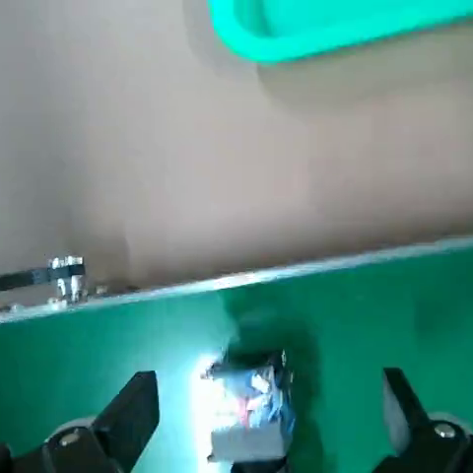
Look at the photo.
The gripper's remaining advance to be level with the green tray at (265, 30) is 112 millimetres.
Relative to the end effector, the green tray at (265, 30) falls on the left.
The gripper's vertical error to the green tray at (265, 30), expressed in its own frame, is 178 millimetres up.
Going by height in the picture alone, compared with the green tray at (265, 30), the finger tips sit lower.
